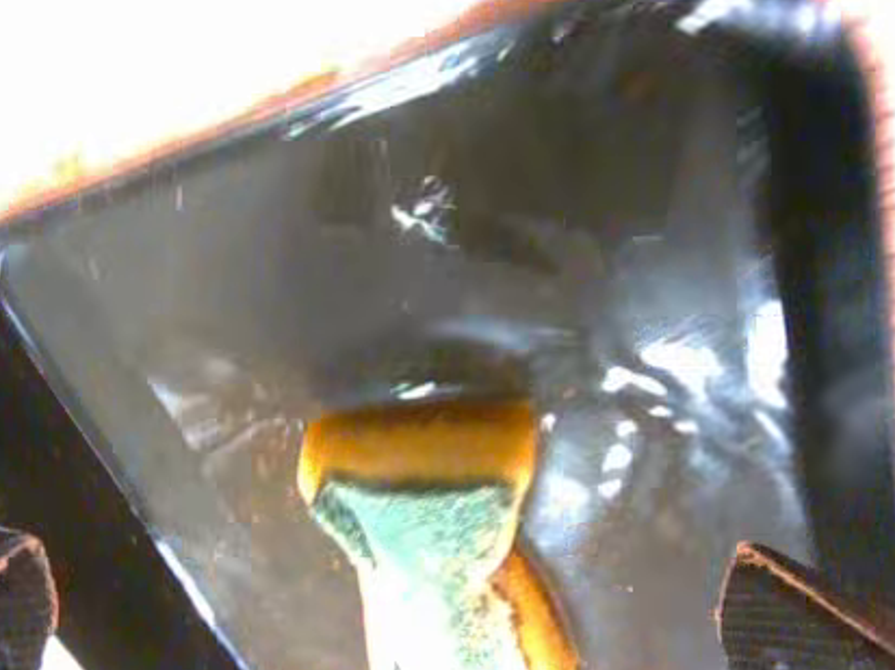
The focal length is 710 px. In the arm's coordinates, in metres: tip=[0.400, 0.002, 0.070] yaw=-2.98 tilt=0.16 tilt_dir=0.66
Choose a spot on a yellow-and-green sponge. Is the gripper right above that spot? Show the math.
Yellow-and-green sponge: at (434, 499)
Spot straight below the gripper: (429, 322)
Gap right in the image ≈ 0.005 m
Gap up in the image ≈ -0.028 m
Image right, in the arm's axes = (cos(yaw), sin(yaw)) = (cos(-2.98), sin(-2.98)) = (-0.987, -0.161)
Image up, in the arm's axes = (-sin(yaw), cos(yaw)) = (0.161, -0.987)
Move = gap right × image right + gap up × image up = 0.005 × (-0.987, -0.161) + (-0.028) × (0.161, -0.987) = (-0.009, 0.027) m
Goal = tip + move = (0.400, 0.002) + (-0.009, 0.027) = (0.391, 0.029) m
Length of the move = √((-0.009)² + 0.027²) = 0.028 m
Lined up (within 0.02 m)? 0.028 ≥ 0.02, so no
